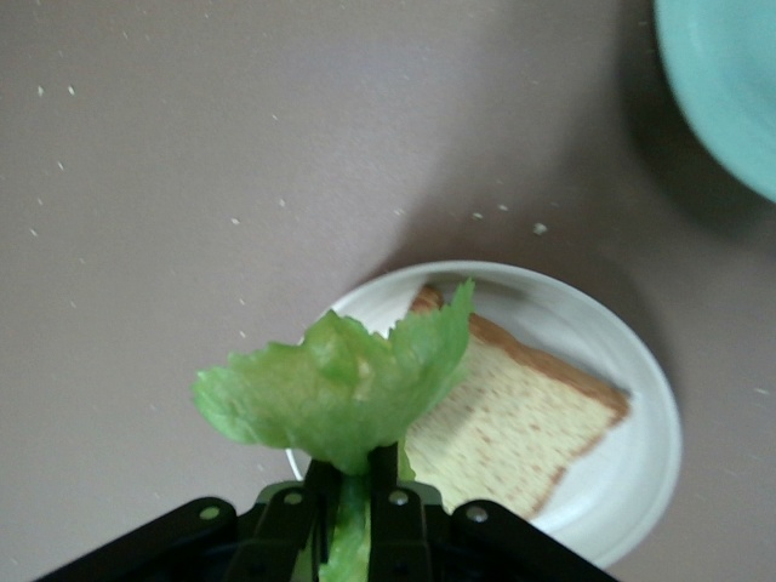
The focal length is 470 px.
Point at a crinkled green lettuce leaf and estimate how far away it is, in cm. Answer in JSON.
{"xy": [341, 394], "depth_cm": 14.2}
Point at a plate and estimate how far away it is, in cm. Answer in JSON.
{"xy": [612, 496], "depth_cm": 24.8}
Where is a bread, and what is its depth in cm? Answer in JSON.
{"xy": [505, 435], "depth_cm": 23.9}
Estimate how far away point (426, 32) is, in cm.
20.3
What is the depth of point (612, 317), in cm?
20.2
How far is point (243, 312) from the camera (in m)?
0.271
